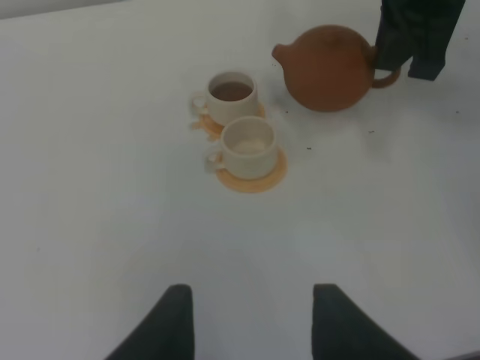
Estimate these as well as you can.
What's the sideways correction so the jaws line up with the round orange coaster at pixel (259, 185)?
Right by 1.0 centimeters.

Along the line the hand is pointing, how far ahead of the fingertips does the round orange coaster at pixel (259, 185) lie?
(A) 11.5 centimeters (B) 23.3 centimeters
B

